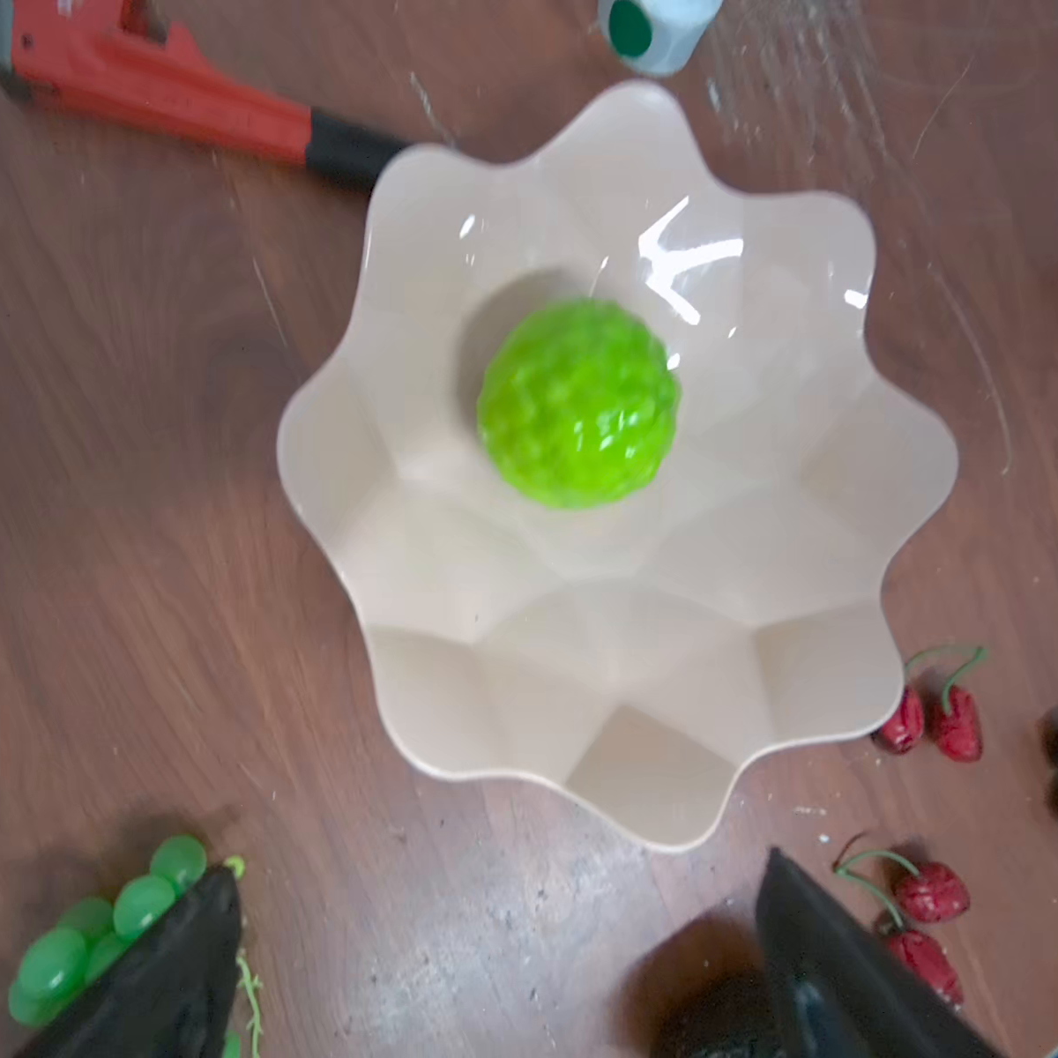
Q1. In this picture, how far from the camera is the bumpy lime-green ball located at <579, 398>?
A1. 20.3 centimetres

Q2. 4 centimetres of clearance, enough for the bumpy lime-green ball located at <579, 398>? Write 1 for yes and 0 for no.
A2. 0

